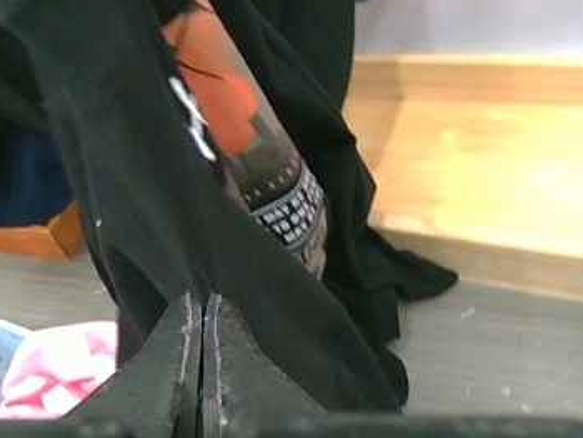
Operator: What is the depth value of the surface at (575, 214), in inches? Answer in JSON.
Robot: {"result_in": 22}
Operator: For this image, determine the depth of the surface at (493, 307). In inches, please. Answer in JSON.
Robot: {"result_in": 21}
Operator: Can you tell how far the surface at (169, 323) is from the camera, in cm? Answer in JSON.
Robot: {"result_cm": 12}
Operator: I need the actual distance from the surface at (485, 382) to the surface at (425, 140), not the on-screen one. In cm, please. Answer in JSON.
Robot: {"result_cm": 27}
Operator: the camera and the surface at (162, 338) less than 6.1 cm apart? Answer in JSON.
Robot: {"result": false}
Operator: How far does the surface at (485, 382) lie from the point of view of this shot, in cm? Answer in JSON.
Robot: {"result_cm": 49}
